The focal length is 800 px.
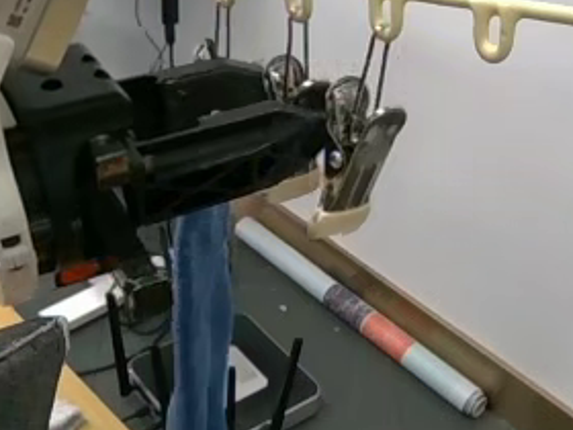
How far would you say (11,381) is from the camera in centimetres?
8.5

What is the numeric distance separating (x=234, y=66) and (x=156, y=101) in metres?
0.03

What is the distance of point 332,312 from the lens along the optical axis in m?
1.34

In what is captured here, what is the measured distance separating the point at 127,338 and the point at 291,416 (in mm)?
318

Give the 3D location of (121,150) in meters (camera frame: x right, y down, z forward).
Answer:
(-0.046, -0.018, 0.221)

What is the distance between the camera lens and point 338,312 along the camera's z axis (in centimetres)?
133.2

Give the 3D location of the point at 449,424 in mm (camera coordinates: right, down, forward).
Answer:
(241, 312, 1174)

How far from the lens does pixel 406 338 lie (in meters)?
1.25

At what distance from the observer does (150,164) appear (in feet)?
0.76

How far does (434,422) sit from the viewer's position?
1176mm

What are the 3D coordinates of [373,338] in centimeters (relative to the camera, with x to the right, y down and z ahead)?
(13.9, 20.0, 128.0)

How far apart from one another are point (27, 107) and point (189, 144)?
0.05m

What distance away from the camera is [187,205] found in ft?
0.80

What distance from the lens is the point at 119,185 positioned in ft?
0.74

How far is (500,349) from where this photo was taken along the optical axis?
4.053ft
